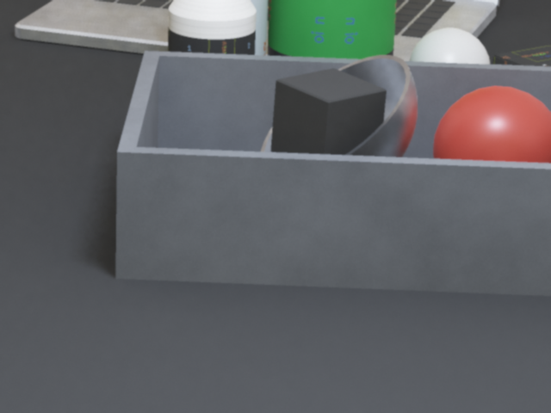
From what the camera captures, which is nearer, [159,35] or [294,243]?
[294,243]

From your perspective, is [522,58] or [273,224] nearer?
[273,224]

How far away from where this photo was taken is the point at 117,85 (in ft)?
5.45

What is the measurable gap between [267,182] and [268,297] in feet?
0.21

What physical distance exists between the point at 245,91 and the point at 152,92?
0.08 metres

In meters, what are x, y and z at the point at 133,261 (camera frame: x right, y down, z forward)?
(-0.080, 0.031, 1.314)

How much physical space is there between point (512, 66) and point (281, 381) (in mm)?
363

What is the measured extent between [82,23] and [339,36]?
0.26m

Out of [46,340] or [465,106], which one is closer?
[46,340]

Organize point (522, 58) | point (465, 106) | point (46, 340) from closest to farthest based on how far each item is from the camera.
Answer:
point (46, 340) → point (465, 106) → point (522, 58)

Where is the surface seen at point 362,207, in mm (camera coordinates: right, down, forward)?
(48, 1, 1299)

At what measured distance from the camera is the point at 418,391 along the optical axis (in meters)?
1.19

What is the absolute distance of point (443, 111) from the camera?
147.8cm

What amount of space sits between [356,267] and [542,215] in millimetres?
107

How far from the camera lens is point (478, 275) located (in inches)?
51.63

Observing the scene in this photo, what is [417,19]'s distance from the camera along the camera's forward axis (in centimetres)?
180.7

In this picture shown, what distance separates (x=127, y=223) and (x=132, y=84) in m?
0.37

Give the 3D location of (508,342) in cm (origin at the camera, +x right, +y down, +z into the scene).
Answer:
(12.4, 7.3, 125.0)

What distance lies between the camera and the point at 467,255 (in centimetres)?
130.8

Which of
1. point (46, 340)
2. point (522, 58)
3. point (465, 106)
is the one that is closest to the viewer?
point (46, 340)

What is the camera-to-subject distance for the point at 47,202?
1.43 meters

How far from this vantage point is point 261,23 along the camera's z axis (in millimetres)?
1594

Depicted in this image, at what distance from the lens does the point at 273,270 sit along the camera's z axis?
131.3 centimetres
